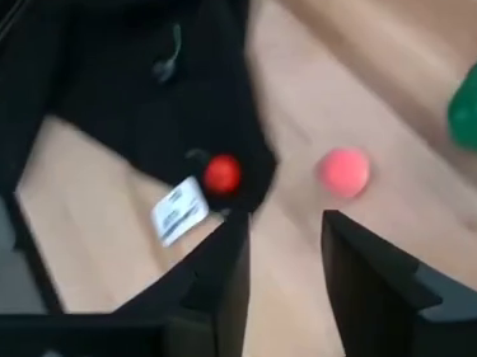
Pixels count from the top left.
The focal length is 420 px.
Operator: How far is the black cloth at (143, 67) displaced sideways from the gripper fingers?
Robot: left: 10 cm
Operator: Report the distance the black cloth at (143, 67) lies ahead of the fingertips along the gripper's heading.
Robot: 27 cm
